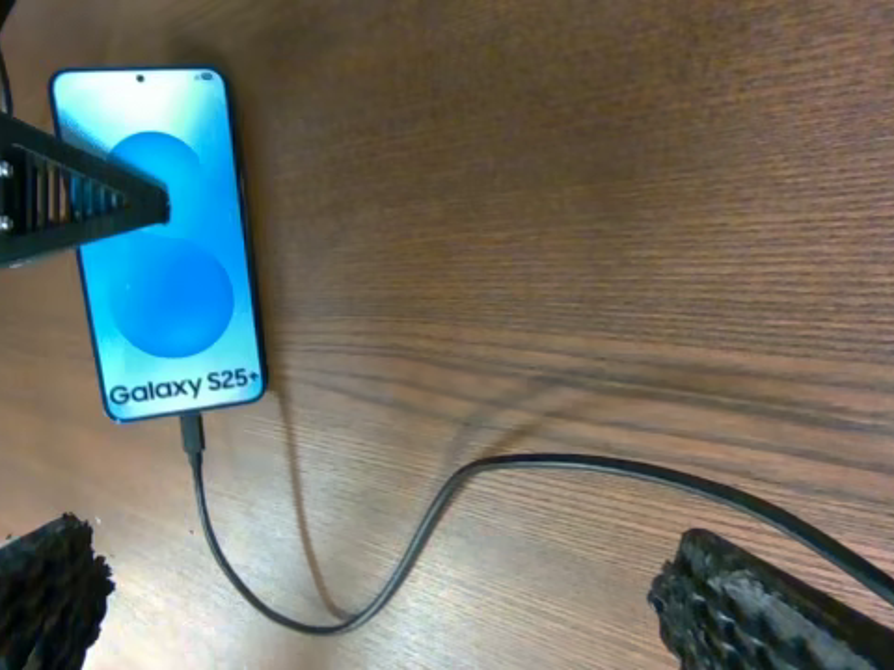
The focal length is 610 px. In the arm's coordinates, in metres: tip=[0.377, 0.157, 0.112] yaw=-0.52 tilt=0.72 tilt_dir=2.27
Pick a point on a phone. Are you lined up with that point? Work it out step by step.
Phone: pixel (142, 114)
Where the gripper would land if lowered vertically: (640, 386)
Error right in the image ≈ -0.214 m
Error up in the image ≈ 0.096 m
Image right, in the arm's axes = (cos(yaw), sin(yaw)) = (cos(-0.52), sin(-0.52)) = (0.868, -0.497)
Image up, in the arm's axes = (-sin(yaw), cos(yaw)) = (0.497, 0.868)
Move = error right × image right + error up × image up = -0.214 × (0.868, -0.497) + 0.096 × (0.497, 0.868) = (-0.138, 0.190) m
Target = tip + move = (0.377, 0.157) + (-0.138, 0.190) = (0.239, 0.347) m
Distance to move = √((-0.138)² + 0.190²) = 0.235 m
Lined up (within 0.02 m)? 0.235 ≥ 0.02, so no
